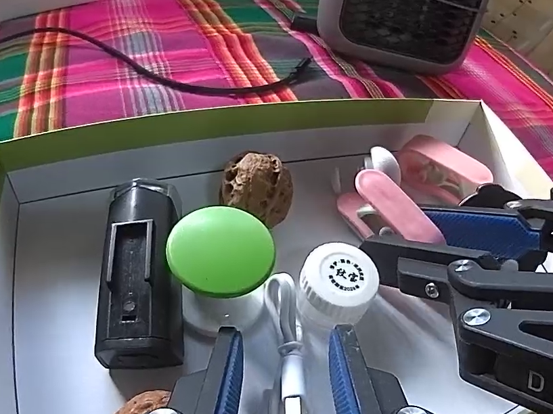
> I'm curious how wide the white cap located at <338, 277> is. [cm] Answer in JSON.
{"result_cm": 2.6}
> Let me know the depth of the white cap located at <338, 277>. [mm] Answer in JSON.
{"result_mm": 138}
